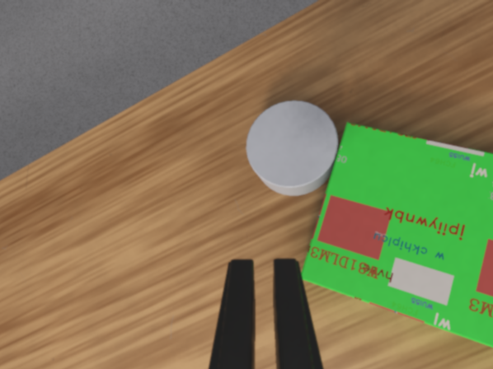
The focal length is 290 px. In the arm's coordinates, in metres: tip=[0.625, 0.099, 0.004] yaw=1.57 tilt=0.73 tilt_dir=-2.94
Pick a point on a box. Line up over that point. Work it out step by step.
Box: at (424, 234)
Where the gripper would land if lowered vertically: (290, 268)
Offset right in the image ~ 0.070 m
Offset up in the image ~ 0.017 m
Image right, in the arm's axes = (cos(yaw), sin(yaw)) = (cos(1.57), sin(1.57)) = (0.001, 1.000)
Image up, in the arm's axes = (-sin(yaw), cos(yaw)) = (-1.000, 0.001)
Move = offset right * image right + offset up * image up = 0.070 * (0.001, 1.000) + 0.017 * (-1.000, 0.001) = (-0.017, 0.070) m
New position = tip + move = (0.625, 0.099) + (-0.017, 0.070) = (0.608, 0.169) m
Length of the move = sqrt((-0.017)**2 + 0.070**2) = 0.072 m
Lined up before the move (within 0.02 m)? 0.072 >= 0.02, so no
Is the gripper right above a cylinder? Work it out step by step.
Cylinder: at (293, 147)
Where the gripper would land if lowered vertically: (290, 268)
Offset right in the image ~ 0.006 m
Offset up in the image ~ 0.070 m
Image right, in the arm's axes = (cos(yaw), sin(yaw)) = (cos(1.57), sin(1.57)) = (0.001, 1.000)
Image up, in the arm's axes = (-sin(yaw), cos(yaw)) = (-1.000, 0.001)
Move = offset right * image right + offset up * image up = 0.006 * (0.001, 1.000) + 0.070 * (-1.000, 0.001) = (-0.070, 0.006) m
New position = tip + move = (0.625, 0.099) + (-0.070, 0.006) = (0.555, 0.105) m
Length of the move = sqrt((-0.070)**2 + 0.006**2) = 0.070 m
Lined up (within 0.02 m)? 0.070 >= 0.02, so no
